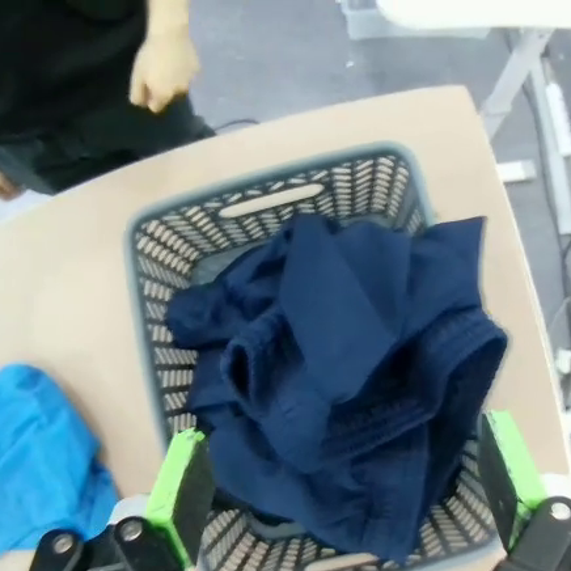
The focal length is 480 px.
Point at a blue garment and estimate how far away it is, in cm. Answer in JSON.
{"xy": [20, 474], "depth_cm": 37.6}
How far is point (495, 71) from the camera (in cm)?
139.4
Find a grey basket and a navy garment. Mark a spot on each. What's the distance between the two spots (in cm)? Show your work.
Grey basket: pixel (186, 239), depth ≈ 38.6 cm
Navy garment: pixel (351, 350), depth ≈ 23.9 cm
Difference in the image plane ≈ 16.6 cm
Depth difference = 38.6 - 23.9 = 14.7 cm
Straight-line distance = √(difference in the image plane² + depth difference²) = √(16.6² + 14.7²) = 22.2 cm
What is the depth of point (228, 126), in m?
1.38
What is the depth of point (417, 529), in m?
0.28
